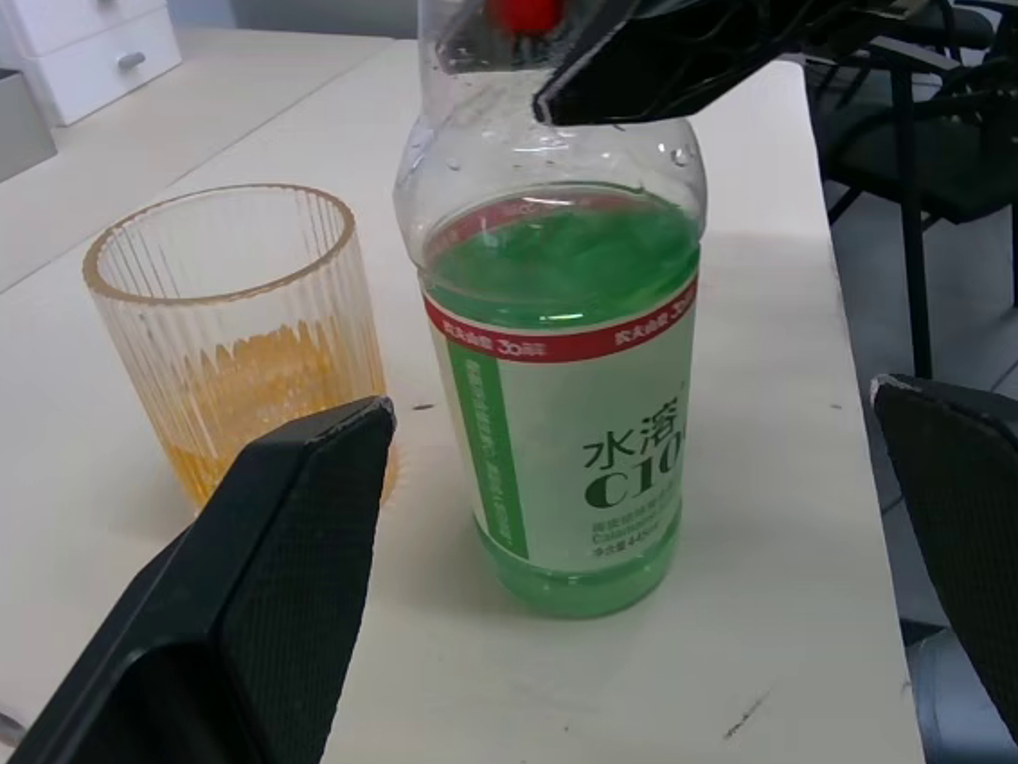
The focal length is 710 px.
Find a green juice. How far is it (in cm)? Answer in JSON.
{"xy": [617, 268], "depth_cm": 14.0}
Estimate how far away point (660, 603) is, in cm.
20.6
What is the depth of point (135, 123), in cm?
51.5
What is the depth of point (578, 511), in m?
0.17
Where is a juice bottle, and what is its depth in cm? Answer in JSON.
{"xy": [571, 367], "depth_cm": 14.8}
